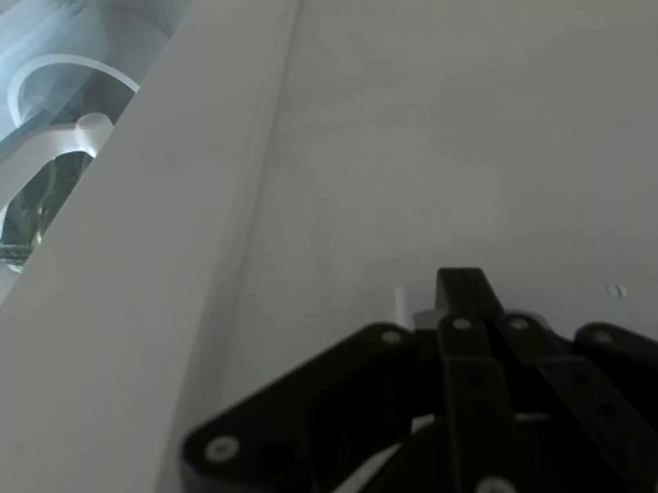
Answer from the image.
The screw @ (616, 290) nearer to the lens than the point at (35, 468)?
No
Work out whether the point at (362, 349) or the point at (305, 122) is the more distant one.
point at (305, 122)
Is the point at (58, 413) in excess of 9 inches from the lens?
No
